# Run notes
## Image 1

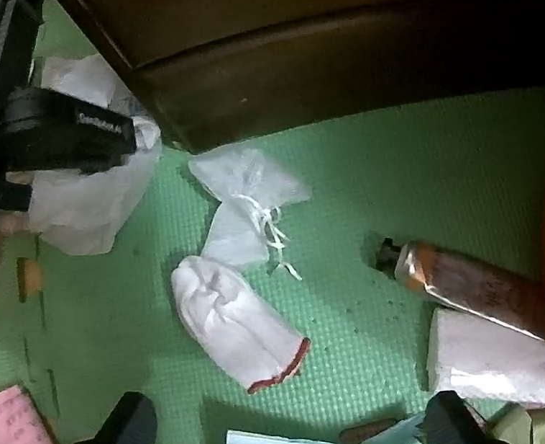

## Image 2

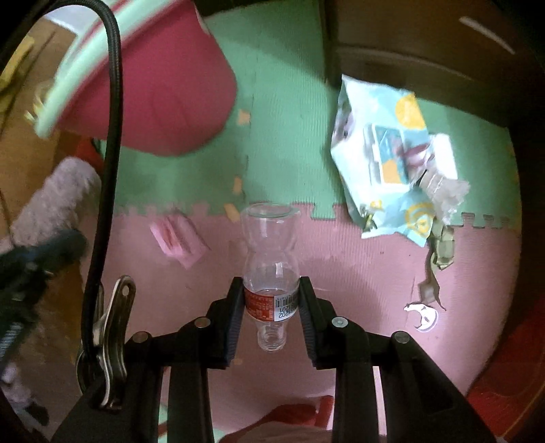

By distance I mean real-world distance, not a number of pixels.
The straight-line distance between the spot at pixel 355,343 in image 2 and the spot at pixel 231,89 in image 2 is 35.5 centimeters.
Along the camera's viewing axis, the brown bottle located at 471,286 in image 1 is 21.3 centimeters out.
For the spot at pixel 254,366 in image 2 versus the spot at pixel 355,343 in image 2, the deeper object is the spot at pixel 254,366 in image 2.
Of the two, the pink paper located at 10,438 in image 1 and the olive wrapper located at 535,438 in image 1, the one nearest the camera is the olive wrapper.
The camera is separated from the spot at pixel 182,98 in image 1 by 21.6 centimeters.
